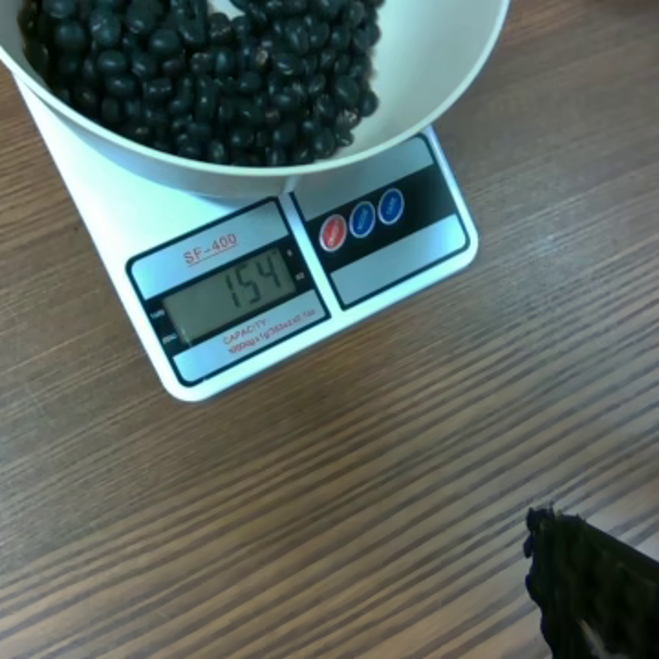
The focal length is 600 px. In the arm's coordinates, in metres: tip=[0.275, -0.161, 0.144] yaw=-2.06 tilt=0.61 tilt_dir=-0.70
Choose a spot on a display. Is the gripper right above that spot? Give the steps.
Display: at (251, 284)
Spot straight below the gripper: (210, 462)
Offset right in the picture ≈ 0.014 m
Offset up in the picture ≈ 0.072 m
Picture right, in the arm's axes = (cos(yaw), sin(yaw)) = (cos(-2.06), sin(-2.06)) = (-0.470, -0.883)
Picture up, in the arm's axes = (-sin(yaw), cos(yaw)) = (0.883, -0.470)
Move = offset right × picture right + offset up × picture up = 0.014 × (-0.470, -0.883) + 0.072 × (0.883, -0.470) = (0.057, -0.046) m
New position = tip + move = (0.275, -0.161) + (0.057, -0.046) = (0.332, -0.207) m
Distance to move = √(0.057² + (-0.046)²) = 0.073 m
Lined up (within 0.02 m)? 0.073 ≥ 0.02, so no
